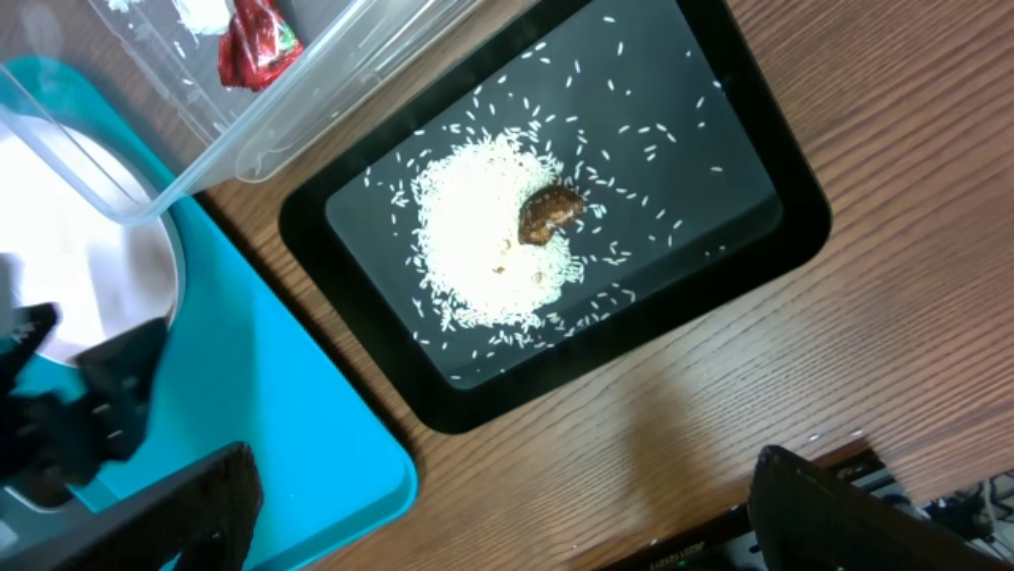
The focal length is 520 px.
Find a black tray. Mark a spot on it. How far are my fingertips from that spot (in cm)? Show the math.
Where the fingertips would meet: at (501, 472), depth ≈ 9.5 cm
Black tray: at (748, 203), depth ≈ 30.0 cm
Ahead = object depth − fingertip depth = 30.0 − 9.5 = 20.5 cm
Right of the fingertips ≈ 14.5 cm
Down from the fingertips ≈ -8.2 cm
Total distance = √(ahead² + right² + down²) = √(20.5² + 14.5² + (-8.2)²) = 26.4 cm
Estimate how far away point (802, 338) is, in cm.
32.4
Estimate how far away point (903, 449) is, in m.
0.340
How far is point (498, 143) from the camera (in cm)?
31.0
